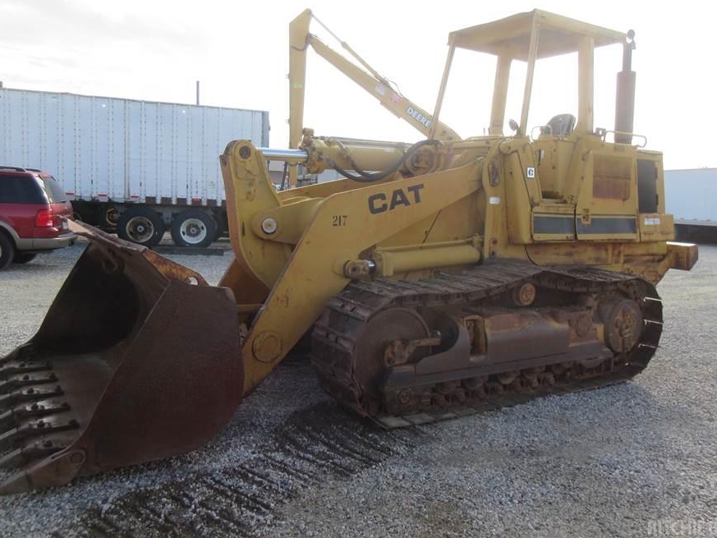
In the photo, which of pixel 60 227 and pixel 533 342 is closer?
pixel 533 342

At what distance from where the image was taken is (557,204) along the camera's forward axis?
571 cm

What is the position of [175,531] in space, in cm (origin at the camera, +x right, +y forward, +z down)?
(-88, 314, 126)

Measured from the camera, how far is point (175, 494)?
3.50 m

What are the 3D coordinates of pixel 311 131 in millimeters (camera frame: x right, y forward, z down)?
(-456, 6289, -1342)

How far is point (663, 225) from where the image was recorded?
6582mm

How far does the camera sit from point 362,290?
4.63 meters

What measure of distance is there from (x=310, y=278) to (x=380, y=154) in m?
1.92

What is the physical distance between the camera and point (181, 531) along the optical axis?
3146mm

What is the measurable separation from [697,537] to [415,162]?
367cm

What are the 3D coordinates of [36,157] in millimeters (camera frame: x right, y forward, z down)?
(-7593, 15437, -2641)

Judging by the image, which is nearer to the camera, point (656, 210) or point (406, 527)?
point (406, 527)

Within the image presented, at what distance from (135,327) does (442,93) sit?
3711 mm

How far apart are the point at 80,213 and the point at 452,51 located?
12.8 metres

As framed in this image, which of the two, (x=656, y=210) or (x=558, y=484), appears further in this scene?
(x=656, y=210)

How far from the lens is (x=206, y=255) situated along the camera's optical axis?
49.6 feet

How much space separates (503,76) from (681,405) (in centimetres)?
360

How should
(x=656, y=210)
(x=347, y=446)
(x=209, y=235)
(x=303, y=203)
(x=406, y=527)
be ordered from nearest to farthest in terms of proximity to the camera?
1. (x=406, y=527)
2. (x=347, y=446)
3. (x=303, y=203)
4. (x=656, y=210)
5. (x=209, y=235)

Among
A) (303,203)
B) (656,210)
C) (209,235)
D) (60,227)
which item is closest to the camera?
(303,203)

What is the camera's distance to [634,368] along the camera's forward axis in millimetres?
6020

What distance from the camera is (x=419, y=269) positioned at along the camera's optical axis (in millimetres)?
5200

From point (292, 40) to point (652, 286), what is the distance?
379 inches

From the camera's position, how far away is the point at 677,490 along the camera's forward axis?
371 centimetres
